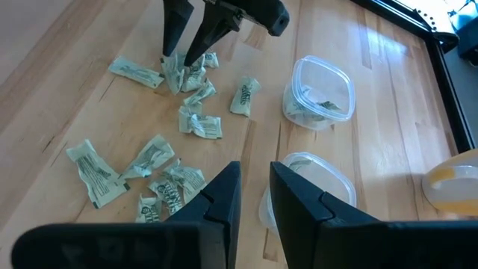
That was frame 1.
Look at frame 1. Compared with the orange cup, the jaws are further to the left in the image.
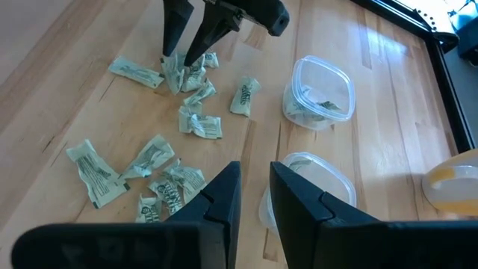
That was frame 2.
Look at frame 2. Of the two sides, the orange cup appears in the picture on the right.
